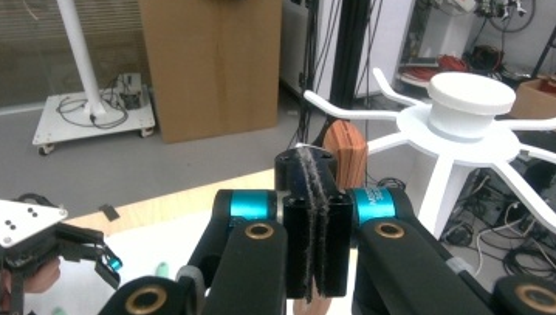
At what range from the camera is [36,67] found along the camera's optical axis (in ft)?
7.22

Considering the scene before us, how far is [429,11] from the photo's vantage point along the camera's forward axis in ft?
8.78

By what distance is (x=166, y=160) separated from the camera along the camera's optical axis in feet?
6.09

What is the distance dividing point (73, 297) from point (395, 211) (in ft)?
1.89

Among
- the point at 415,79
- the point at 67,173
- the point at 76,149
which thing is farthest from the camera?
the point at 415,79

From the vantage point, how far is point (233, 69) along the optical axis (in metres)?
1.90

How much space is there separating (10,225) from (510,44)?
135.51 inches

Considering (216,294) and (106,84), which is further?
(106,84)

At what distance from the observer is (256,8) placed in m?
1.76

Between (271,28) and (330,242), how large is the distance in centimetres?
192.2

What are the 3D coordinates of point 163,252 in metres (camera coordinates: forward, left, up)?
(0.579, 0.201, -0.165)

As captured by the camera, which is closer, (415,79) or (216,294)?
(216,294)

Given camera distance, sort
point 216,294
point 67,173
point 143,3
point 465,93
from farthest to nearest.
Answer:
1. point 67,173
2. point 143,3
3. point 465,93
4. point 216,294

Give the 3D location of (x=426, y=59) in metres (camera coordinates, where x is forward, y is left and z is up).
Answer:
(2.746, -1.192, 0.784)

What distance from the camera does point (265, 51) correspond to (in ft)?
6.31

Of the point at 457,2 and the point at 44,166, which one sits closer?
the point at 44,166

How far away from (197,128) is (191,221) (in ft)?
4.71

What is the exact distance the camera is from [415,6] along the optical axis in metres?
2.62

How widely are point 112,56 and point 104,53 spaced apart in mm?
50

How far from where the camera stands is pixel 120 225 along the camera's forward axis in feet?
2.11

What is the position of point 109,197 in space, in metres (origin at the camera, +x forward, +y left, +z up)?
(1.592, 0.816, -0.195)

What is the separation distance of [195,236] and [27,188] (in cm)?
150.1

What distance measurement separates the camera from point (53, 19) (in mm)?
2099
